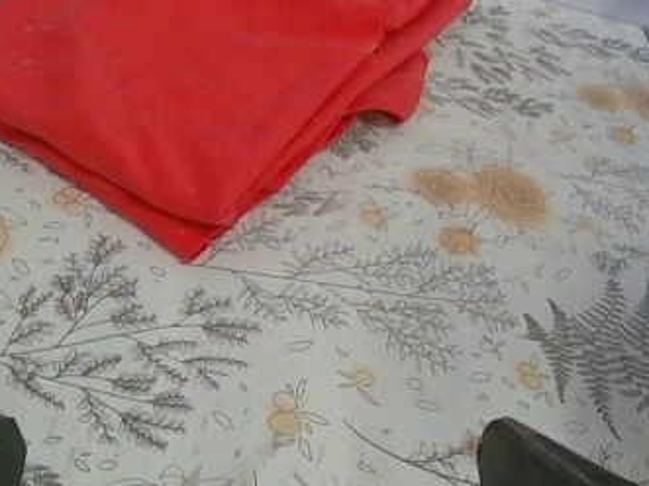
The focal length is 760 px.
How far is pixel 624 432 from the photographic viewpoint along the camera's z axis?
13.06 inches

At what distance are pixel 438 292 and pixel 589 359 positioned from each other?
2.97 inches

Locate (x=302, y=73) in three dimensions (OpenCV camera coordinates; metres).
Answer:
(-0.012, -0.087, 0.411)

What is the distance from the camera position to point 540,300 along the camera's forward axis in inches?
14.76

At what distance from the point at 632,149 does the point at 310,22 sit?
21.4 cm

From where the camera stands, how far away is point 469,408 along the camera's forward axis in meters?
0.318

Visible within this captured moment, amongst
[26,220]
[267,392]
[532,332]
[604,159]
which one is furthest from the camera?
[604,159]

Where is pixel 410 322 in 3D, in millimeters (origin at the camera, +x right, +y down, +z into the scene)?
(38, 36, 344)

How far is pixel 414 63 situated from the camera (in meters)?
0.473

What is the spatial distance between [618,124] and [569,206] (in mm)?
107

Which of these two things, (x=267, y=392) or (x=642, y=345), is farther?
(x=642, y=345)

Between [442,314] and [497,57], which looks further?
[497,57]

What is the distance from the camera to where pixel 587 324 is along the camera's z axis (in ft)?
1.222

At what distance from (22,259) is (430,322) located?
179mm

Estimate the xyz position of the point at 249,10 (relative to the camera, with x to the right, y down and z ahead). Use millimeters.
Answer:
(-42, -129, 443)

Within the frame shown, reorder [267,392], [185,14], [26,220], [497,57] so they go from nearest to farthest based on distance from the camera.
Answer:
[267,392], [26,220], [185,14], [497,57]

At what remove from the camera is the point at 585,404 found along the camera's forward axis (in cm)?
33.7

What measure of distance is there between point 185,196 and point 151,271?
0.036 metres

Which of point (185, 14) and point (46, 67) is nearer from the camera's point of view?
point (46, 67)

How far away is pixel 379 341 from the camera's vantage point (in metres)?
0.330

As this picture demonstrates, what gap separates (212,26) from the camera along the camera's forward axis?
424 millimetres

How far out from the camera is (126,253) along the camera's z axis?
327 mm

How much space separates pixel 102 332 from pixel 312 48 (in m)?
0.209
